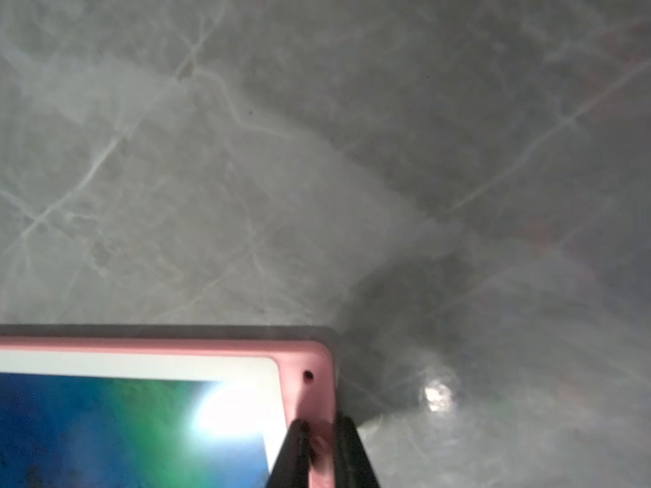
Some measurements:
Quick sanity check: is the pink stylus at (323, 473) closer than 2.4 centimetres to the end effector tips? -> Yes
